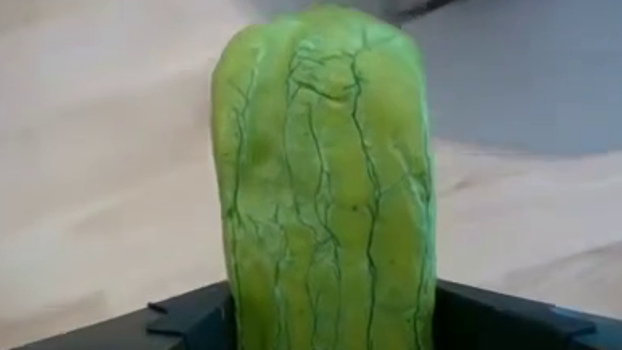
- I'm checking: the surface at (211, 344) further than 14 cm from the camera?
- no
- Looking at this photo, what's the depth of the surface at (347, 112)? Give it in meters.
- ~0.08 m
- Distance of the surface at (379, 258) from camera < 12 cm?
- yes
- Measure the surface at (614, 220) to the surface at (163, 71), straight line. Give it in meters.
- ~0.24 m
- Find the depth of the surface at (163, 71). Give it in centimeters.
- ~26 cm
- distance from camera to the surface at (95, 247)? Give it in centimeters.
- ~25 cm
